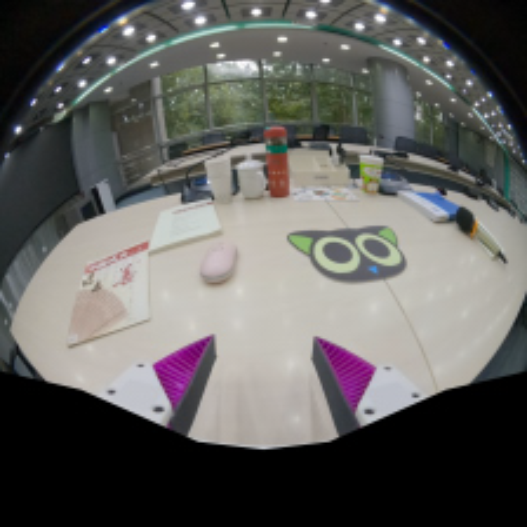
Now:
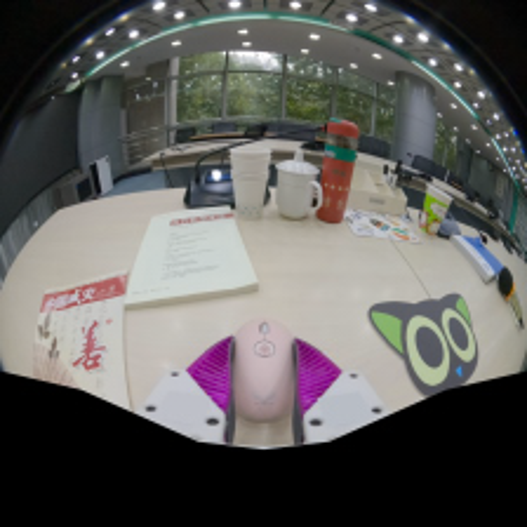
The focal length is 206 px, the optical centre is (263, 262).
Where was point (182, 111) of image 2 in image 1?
[171, 127]
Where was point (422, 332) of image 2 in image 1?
[331, 245]
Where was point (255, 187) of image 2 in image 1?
[223, 183]
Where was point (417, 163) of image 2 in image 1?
[399, 144]
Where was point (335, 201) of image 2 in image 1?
[278, 182]
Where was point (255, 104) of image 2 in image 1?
[242, 110]
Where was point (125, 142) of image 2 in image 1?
[121, 164]
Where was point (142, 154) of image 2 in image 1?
[139, 173]
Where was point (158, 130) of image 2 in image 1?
[151, 149]
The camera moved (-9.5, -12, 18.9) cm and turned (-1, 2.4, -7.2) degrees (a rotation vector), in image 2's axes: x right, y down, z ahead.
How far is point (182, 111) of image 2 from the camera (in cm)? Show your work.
Same point in image 1: (171, 127)
Lens distortion: too large to triangulate
Depth ≈ 362.7 cm
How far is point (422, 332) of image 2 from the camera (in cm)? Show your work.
Same point in image 1: (331, 245)
Lens distortion: too large to triangulate
Depth ≈ 20.1 cm
